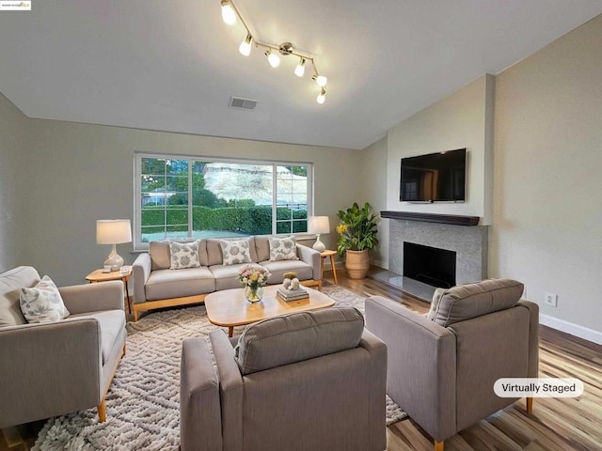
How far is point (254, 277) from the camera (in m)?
2.898
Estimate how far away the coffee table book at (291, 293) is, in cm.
298.6
